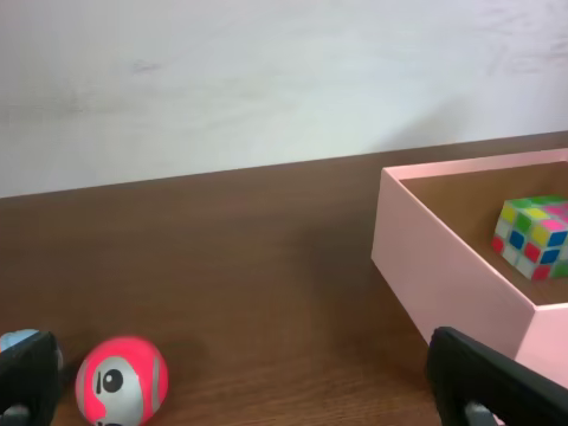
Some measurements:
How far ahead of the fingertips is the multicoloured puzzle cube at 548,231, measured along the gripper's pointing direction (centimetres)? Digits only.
20.9

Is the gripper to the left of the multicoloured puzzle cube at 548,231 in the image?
yes

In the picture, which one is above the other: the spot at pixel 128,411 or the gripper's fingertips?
the gripper's fingertips

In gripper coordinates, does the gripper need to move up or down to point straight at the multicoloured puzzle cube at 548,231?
down

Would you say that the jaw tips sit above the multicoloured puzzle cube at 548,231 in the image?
no

